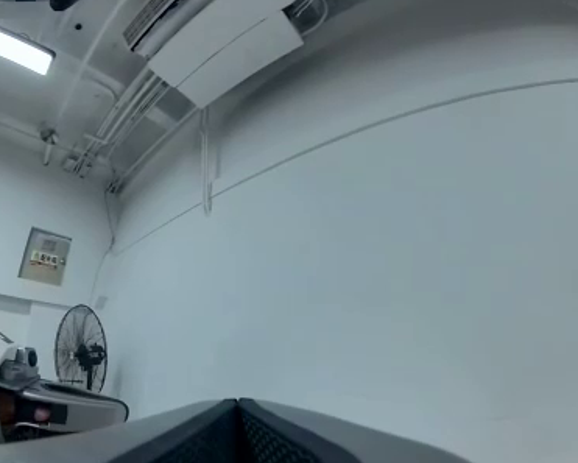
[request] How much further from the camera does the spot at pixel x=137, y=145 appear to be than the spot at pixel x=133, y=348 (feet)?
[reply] 2.8 feet
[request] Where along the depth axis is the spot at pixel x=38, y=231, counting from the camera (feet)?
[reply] 5.5 feet
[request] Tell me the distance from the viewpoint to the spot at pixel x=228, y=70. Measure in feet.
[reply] 4.7 feet
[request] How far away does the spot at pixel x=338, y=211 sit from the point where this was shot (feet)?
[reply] 3.3 feet
